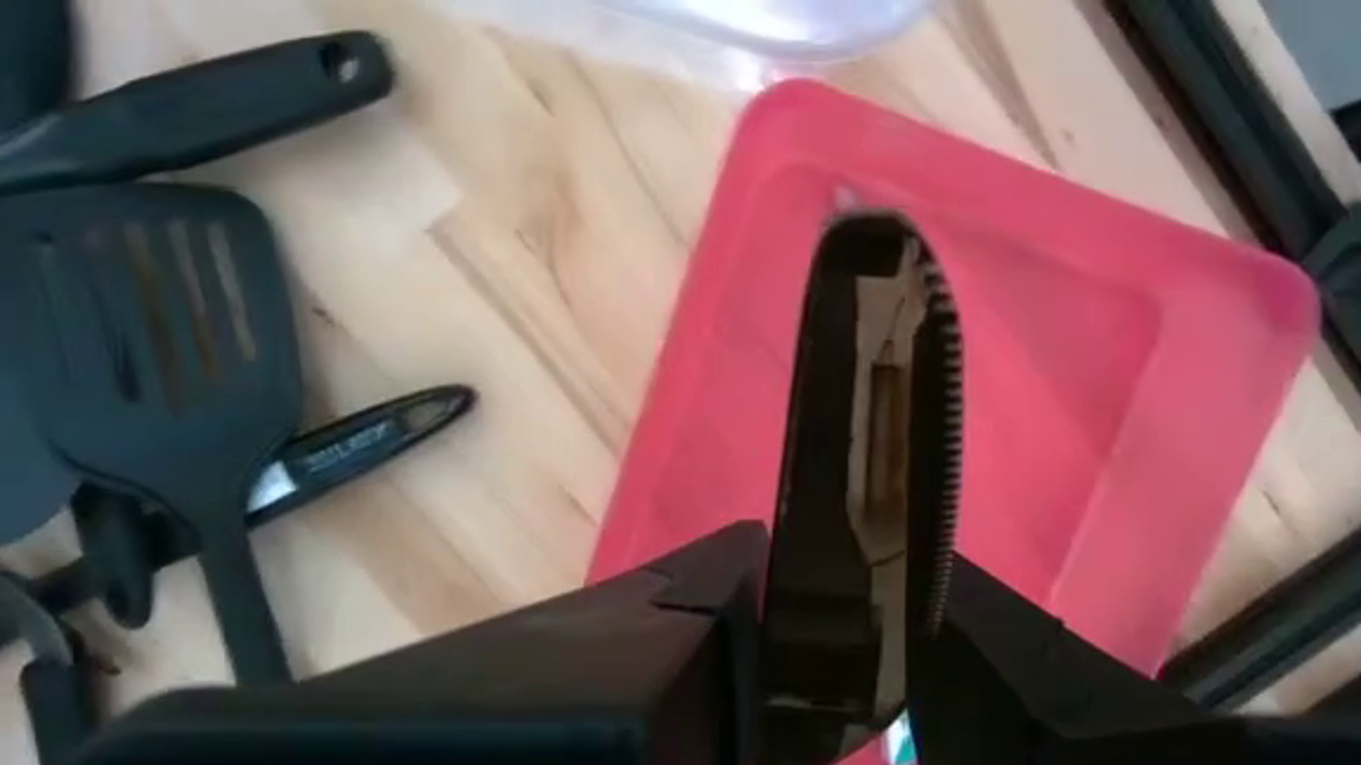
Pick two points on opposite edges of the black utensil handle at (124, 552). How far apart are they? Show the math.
True size ~ 2.4 cm
Edges: (85, 563), (149, 546)
Size in pixels = sqrt((149 - 85)**2 + (563 - 546)**2) = 66 px
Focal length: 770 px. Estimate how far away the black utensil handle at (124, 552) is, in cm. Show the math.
Depth = focal length * true size / size in pixels = 770 * 2.4 / 66 = 28.0 cm
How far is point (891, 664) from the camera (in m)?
0.080
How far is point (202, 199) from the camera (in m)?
0.272
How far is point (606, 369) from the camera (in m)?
0.299
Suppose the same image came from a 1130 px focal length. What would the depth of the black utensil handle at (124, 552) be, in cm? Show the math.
Depth = focal length * true size / size in pixels = 1130 * 2.4 / 66 = 41.1 cm
